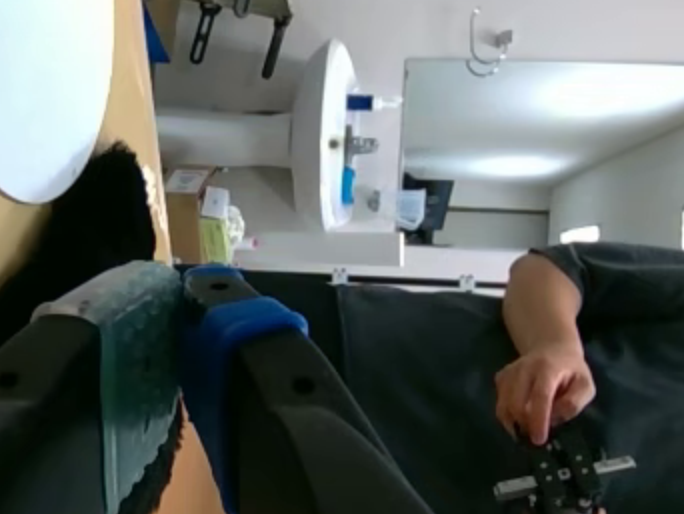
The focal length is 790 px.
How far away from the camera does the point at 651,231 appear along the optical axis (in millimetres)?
2423

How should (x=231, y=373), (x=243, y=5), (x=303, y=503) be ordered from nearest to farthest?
(x=303, y=503)
(x=231, y=373)
(x=243, y=5)

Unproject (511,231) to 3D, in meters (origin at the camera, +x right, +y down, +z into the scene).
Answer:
(0.577, -0.089, 2.806)

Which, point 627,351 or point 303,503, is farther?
point 627,351

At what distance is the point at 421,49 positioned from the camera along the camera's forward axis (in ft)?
7.497

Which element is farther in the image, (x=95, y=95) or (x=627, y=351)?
(x=627, y=351)

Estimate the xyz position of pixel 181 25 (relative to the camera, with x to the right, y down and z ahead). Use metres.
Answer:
(-0.462, -0.662, 2.208)

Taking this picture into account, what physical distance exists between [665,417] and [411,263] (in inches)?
57.61

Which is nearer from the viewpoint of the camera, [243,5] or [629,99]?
[243,5]

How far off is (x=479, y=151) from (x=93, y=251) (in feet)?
8.941

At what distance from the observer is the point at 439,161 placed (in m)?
2.921

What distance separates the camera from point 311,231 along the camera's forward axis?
2116 mm

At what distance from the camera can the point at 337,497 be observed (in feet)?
0.234

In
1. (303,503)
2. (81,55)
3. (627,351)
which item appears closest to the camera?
(303,503)

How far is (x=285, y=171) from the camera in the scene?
214.6 centimetres

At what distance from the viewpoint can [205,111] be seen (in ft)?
7.284

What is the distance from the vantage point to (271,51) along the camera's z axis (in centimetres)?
219.4

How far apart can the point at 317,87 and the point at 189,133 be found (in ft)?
1.275

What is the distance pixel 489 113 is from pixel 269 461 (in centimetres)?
253.8

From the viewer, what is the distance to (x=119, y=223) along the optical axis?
0.168 metres

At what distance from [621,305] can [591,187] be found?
1905 mm

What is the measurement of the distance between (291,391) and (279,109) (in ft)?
7.261

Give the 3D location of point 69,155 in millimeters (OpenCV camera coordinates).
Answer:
(-56, -21, 157)
